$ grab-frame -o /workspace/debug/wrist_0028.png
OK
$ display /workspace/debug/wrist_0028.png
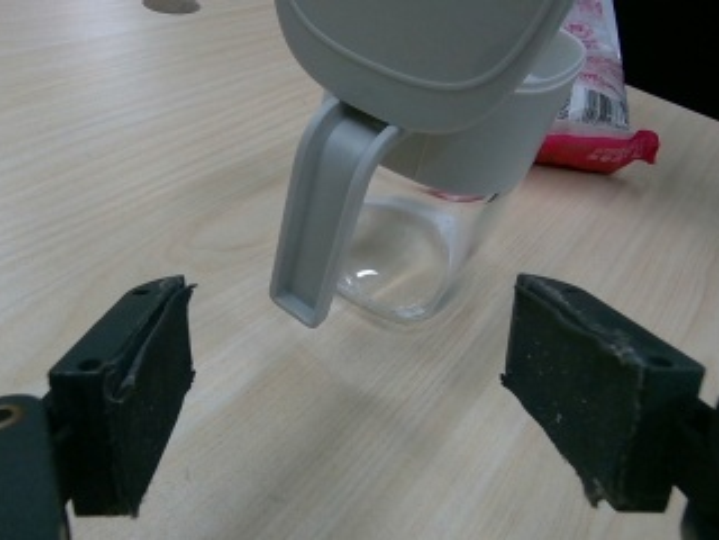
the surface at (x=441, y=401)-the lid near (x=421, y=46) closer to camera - The lid near (x=421, y=46).
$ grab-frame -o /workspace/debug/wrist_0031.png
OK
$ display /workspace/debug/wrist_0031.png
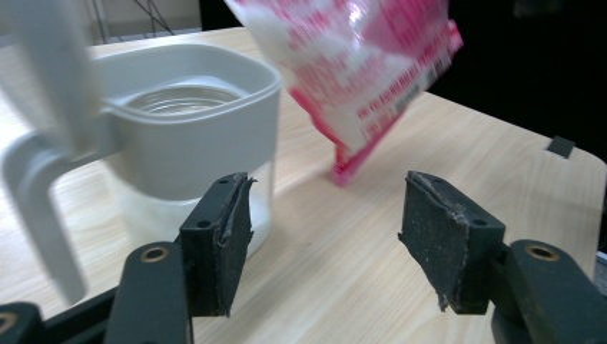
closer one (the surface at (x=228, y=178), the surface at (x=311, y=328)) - The surface at (x=228, y=178).
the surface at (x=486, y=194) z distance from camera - 26.3 centimetres.
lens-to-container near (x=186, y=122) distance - 10.7 centimetres.
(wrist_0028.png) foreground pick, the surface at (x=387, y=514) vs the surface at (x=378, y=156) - The surface at (x=378, y=156).
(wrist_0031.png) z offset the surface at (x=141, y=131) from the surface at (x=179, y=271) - 4.2 centimetres.
